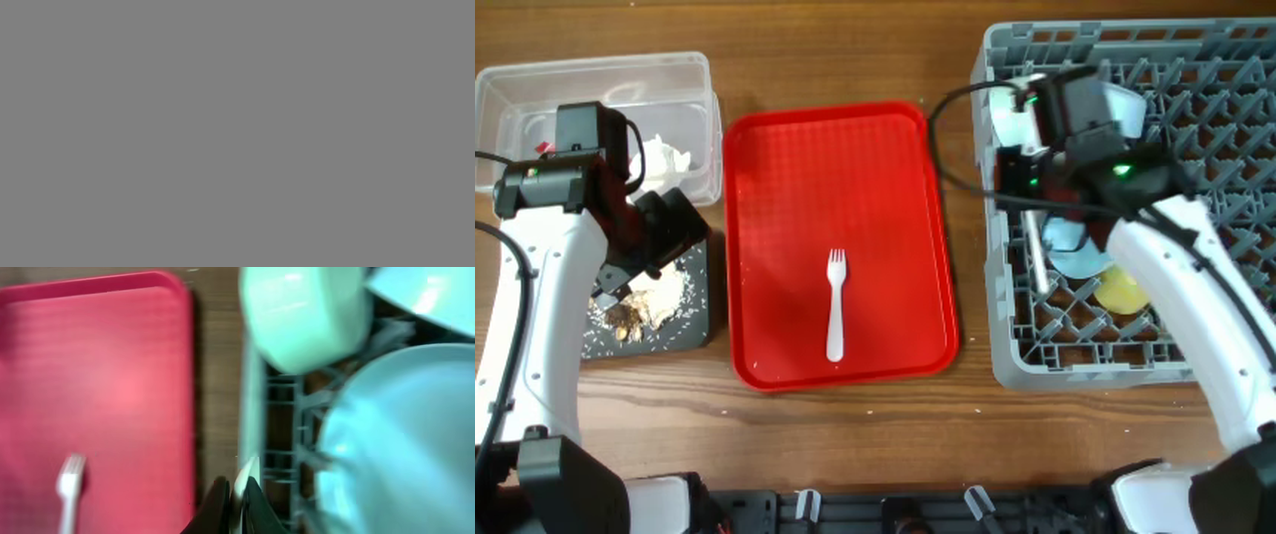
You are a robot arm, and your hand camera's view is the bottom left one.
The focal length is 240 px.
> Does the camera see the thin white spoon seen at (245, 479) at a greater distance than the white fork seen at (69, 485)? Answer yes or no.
No
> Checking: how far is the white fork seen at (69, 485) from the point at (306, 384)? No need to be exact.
Approximately 30 cm
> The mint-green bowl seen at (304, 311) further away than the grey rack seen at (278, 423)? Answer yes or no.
No
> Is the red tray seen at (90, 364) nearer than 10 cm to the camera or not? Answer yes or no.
No
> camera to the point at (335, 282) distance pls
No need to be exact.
Approximately 15 cm
